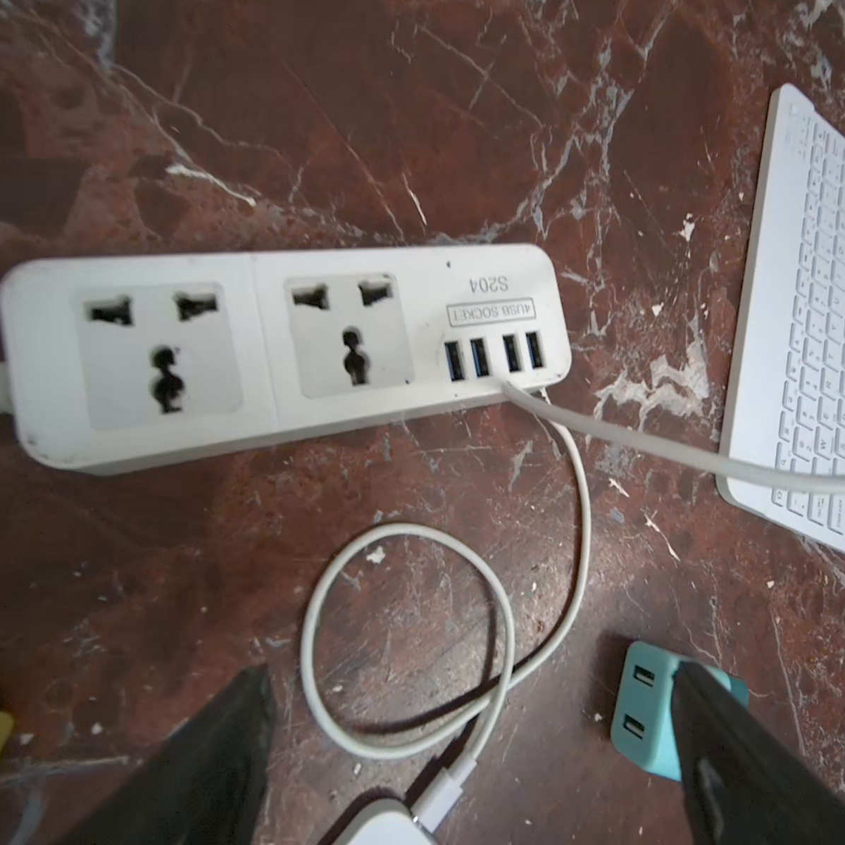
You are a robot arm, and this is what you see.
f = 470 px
Could you work out how far sideways the hand must move to line up with the small connector seen at (441, 793)? No need to be exact. Tell me briefly. Close to 1 cm to the left.
What is the depth gap between the gripper fingertips and the small connector seen at (441, 793), along the approach direction only? No need to be exact. Tell me briefly. 3 cm.
The small connector seen at (441, 793) relative to the end effector axis, up/down, as seen from the wrist camera? No need to be exact. Tell me briefly. You need 9 cm down.
